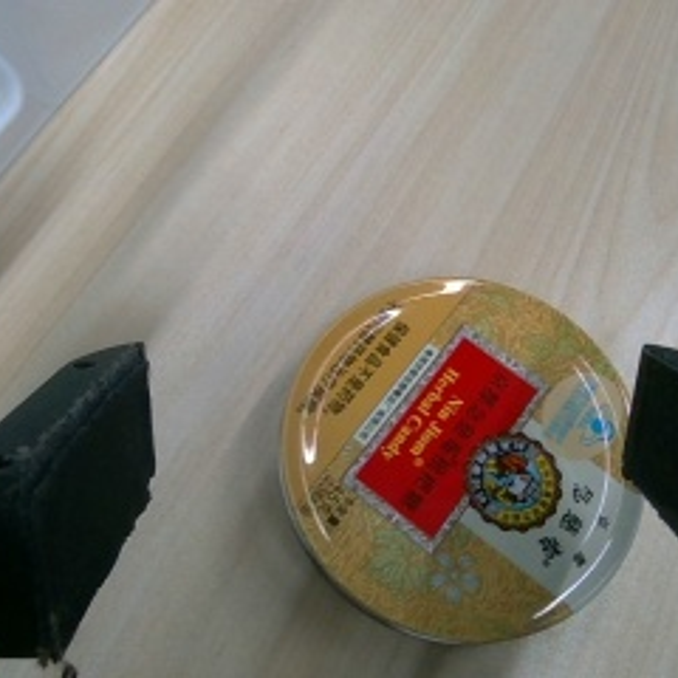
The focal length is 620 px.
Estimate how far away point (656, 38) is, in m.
0.187
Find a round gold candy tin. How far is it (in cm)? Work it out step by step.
Pixel: (461, 501)
Edge pixels: (434, 279), (481, 641)
Span in pixels = sqrt((481 - 434)**2 + (641 - 279)**2) = 365 px
Real span ~ 6.9 cm
Distance from the camera = focal length * real span / span in pixels = 620 * 6.9 / 365 = 11.7 cm
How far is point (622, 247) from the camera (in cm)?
16.1
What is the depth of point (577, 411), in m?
0.120
